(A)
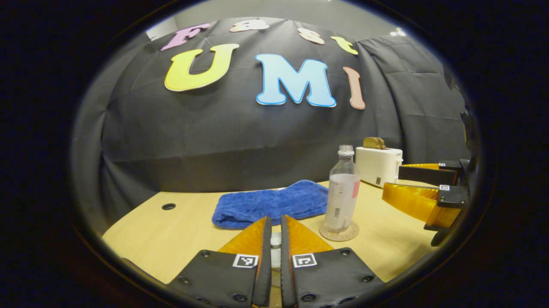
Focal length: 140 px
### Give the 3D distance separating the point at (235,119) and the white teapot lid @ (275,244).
20.3 in

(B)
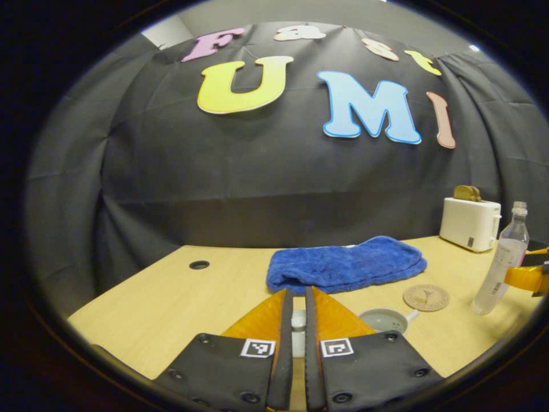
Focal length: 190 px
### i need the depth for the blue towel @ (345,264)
13.9 in

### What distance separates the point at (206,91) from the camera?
19.8 in

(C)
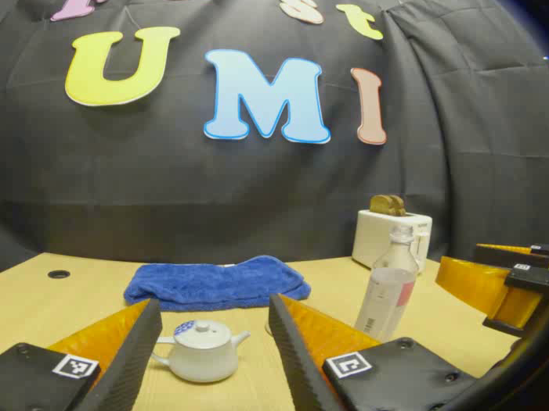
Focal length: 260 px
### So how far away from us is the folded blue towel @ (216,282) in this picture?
18.7 in

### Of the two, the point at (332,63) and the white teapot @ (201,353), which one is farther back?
the point at (332,63)

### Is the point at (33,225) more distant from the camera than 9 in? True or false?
true

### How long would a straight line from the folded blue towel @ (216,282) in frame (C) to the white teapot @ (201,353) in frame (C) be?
10.3 in

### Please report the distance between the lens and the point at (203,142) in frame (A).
19.3 in

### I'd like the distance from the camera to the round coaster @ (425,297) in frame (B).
7.8 in

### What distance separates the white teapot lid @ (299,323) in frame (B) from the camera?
3.3 in

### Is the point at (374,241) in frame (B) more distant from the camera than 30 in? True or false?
false

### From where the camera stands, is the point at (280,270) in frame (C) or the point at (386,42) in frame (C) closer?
the point at (280,270) in frame (C)

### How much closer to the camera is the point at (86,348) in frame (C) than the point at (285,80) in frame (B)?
17.6 in

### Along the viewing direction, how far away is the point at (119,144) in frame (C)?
21.9 in

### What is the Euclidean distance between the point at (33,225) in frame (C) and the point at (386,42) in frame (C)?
61.7 in

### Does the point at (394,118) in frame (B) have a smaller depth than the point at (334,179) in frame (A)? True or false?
false

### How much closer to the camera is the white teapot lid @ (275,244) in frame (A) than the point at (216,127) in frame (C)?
21.8 in

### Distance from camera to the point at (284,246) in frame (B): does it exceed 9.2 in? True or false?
true

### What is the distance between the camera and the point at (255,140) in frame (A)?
21.0 in

